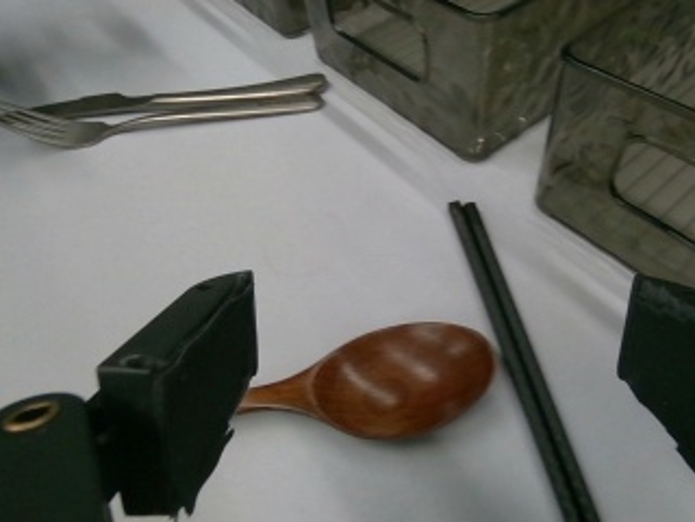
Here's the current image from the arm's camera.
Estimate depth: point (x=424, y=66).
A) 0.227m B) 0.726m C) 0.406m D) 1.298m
A
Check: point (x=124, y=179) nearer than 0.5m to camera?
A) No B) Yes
B
